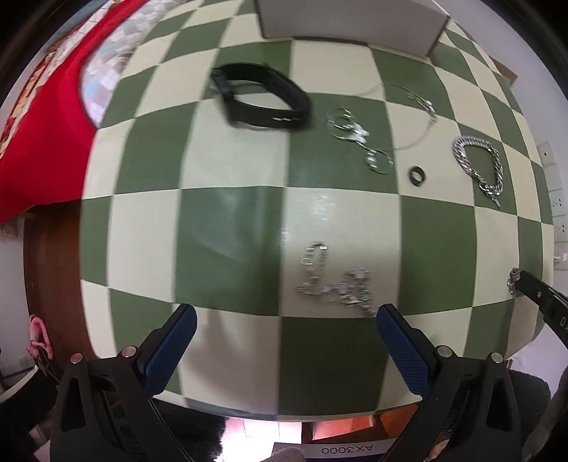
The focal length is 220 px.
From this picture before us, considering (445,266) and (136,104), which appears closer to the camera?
(445,266)

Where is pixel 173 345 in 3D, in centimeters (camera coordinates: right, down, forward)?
(-5.0, 4.6, 7.9)

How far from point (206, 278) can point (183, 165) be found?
82 mm

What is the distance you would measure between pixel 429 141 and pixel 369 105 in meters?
0.055

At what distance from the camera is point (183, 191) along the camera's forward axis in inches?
5.41

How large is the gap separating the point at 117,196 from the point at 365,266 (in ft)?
0.655

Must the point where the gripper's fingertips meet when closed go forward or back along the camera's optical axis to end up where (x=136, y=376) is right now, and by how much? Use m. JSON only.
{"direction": "back", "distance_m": 0.079}

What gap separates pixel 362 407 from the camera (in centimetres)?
12.0

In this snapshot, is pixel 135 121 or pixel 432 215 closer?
pixel 432 215

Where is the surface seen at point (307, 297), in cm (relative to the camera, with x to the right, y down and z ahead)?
(1.3, 3.4, 12.8)

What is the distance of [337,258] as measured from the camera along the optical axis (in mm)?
129

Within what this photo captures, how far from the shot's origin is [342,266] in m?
0.128

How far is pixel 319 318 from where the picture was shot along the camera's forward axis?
0.416 ft

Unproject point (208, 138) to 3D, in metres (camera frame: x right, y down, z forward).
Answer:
(-0.057, -0.075, 0.139)

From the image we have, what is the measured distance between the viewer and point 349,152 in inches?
5.20

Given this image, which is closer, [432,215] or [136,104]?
[432,215]

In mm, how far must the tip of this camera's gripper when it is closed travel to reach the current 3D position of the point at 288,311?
9

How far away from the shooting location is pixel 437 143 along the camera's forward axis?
128mm

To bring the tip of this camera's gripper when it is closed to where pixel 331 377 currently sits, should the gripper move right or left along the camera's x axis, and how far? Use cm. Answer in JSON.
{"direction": "right", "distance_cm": 3.1}

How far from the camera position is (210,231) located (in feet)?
0.441

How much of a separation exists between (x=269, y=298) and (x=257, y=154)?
9.3 centimetres

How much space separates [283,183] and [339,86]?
95 millimetres

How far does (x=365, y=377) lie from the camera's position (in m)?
0.122

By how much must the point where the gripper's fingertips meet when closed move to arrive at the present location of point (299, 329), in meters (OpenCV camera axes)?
(0.008, 0.020, -0.003)

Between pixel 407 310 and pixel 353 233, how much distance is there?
0.064 metres
